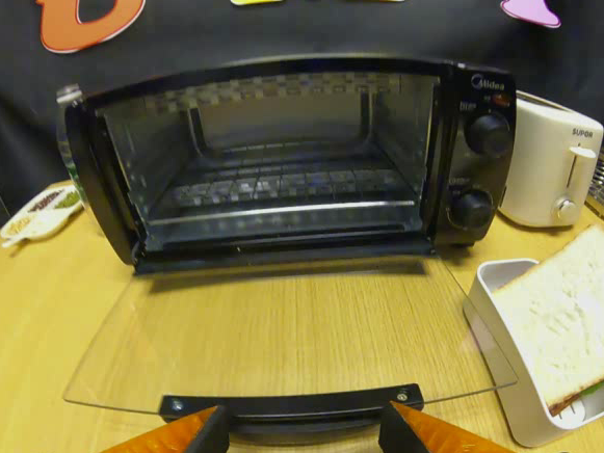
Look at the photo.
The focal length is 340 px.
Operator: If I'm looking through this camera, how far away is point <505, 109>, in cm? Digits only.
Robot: 19.9
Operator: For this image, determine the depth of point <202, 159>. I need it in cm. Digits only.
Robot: 42.1
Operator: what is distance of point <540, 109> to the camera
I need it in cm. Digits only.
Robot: 25.0
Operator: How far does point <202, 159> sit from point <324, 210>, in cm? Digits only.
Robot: 21.2
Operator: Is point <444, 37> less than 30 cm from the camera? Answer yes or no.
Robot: no
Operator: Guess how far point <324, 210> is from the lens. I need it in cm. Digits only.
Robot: 30.2
